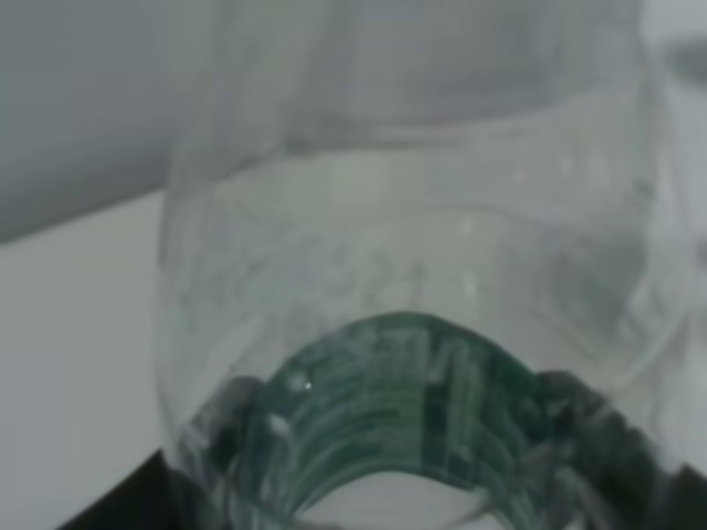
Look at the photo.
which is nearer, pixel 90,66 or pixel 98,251 Pixel 98,251.
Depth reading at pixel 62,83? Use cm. 28.3 centimetres.
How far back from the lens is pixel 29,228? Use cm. 29.9 centimetres.
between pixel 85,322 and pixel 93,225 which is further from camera Pixel 93,225.
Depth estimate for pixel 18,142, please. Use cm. 28.5 centimetres.
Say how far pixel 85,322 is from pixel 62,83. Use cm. 14.2 centimetres.
